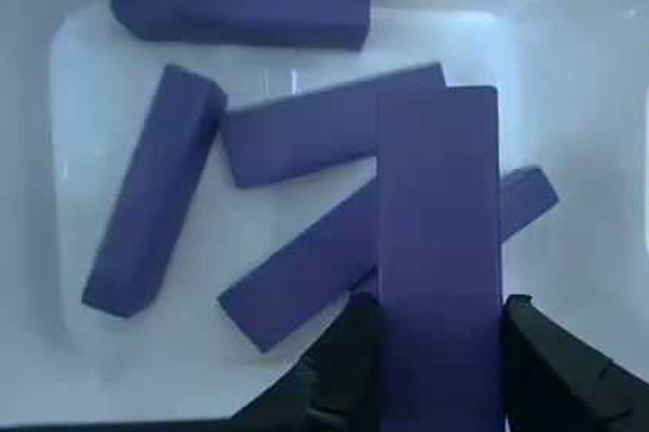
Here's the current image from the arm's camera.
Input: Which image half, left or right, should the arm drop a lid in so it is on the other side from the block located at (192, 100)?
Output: right
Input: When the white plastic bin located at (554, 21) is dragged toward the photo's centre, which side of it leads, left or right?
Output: left
